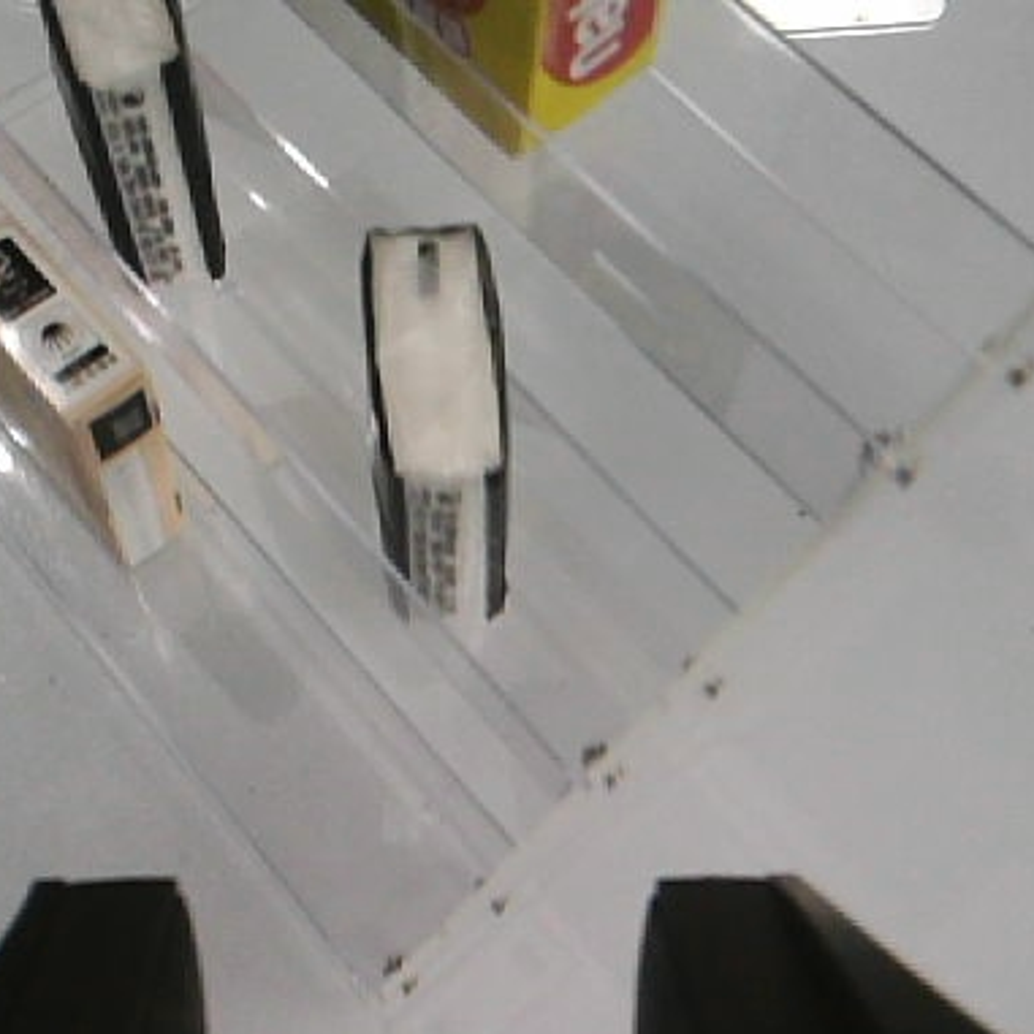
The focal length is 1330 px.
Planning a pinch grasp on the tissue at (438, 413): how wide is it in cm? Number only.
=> 2.5
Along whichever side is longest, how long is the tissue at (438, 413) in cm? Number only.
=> 8.9
